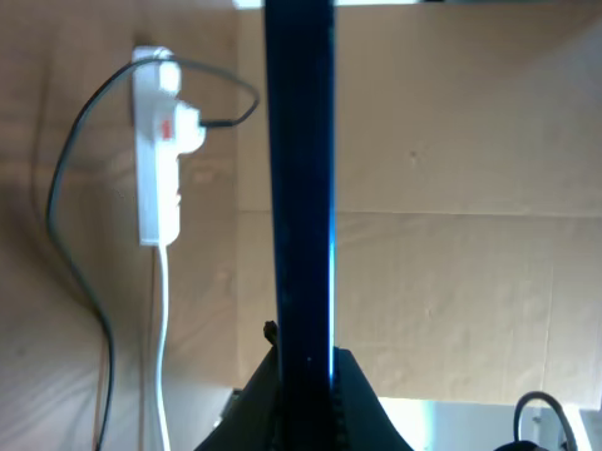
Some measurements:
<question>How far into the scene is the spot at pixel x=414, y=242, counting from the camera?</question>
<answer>That's 86.1 cm.</answer>
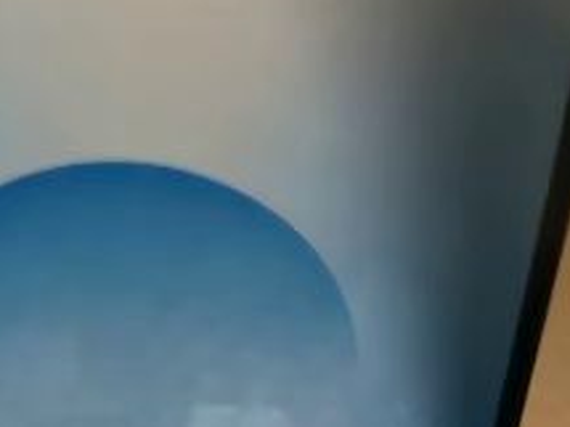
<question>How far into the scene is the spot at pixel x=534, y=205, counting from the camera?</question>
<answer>That's 7.6 cm.</answer>
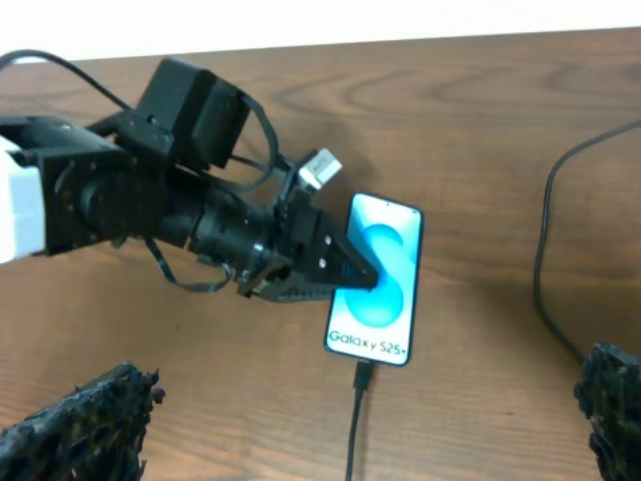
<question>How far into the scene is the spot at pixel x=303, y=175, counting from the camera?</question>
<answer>That's 35.7 cm.</answer>
